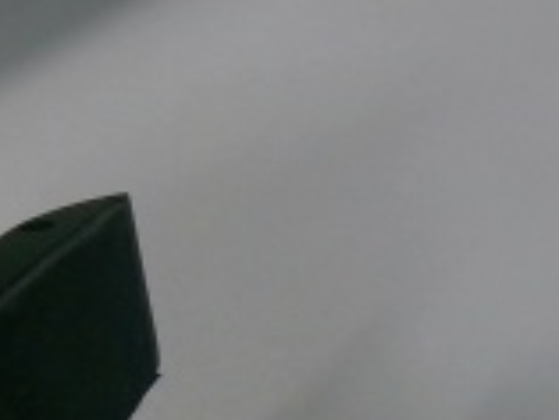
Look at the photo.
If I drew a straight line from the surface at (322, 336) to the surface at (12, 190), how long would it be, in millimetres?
Around 69mm
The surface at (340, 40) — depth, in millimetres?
Around 177mm
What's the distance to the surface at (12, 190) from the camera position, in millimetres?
Around 165mm
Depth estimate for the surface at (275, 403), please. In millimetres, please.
Around 131mm
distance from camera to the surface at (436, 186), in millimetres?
Around 152mm
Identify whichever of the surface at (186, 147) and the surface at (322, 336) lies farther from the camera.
The surface at (186, 147)
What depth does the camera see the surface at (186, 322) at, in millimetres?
Around 143mm
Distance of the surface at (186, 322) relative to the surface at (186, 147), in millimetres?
Around 39mm
